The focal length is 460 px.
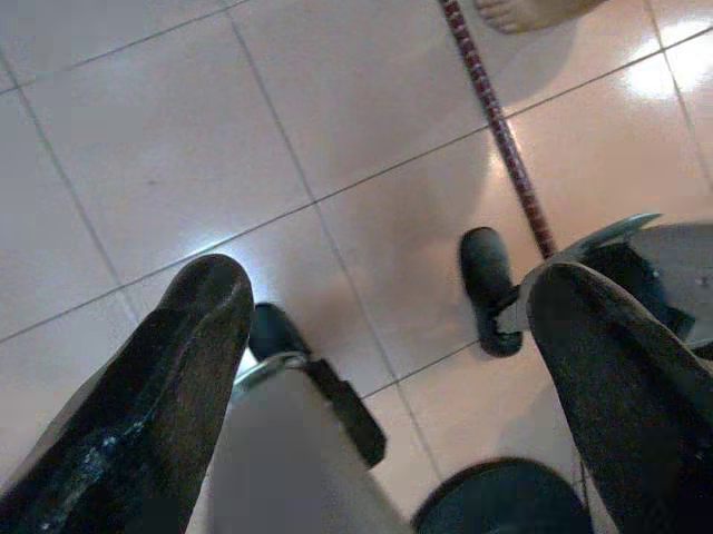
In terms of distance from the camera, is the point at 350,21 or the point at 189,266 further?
the point at 350,21

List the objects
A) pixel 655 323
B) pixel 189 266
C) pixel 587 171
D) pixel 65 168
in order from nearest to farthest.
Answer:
pixel 655 323
pixel 189 266
pixel 65 168
pixel 587 171

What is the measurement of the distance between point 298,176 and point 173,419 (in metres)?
0.592

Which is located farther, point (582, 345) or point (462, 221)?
point (462, 221)

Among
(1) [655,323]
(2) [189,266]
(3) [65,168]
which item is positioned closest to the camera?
(1) [655,323]

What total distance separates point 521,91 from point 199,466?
2.337 feet

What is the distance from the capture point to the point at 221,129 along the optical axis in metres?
0.615

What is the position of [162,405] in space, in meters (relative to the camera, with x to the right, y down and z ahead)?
(-0.027, 0.018, 0.061)

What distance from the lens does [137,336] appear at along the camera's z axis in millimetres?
70

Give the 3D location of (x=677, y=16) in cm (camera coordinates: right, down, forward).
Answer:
(49.5, -39.7, 69.4)

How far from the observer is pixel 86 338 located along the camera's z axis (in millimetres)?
608

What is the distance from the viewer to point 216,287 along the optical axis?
0.087 metres

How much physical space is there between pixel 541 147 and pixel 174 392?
0.709 meters

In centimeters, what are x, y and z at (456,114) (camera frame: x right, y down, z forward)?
(14.0, -22.8, 65.5)

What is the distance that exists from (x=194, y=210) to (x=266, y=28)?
27.1 centimetres

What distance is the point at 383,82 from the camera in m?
0.638

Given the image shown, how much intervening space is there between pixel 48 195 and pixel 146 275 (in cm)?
16.3

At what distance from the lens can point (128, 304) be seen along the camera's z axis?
2.013ft

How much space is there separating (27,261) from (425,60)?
24.15 inches

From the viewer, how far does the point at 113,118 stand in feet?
1.954

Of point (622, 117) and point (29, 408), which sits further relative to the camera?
point (622, 117)

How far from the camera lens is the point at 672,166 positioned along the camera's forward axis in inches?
27.70

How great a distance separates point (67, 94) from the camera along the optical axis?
1.922ft
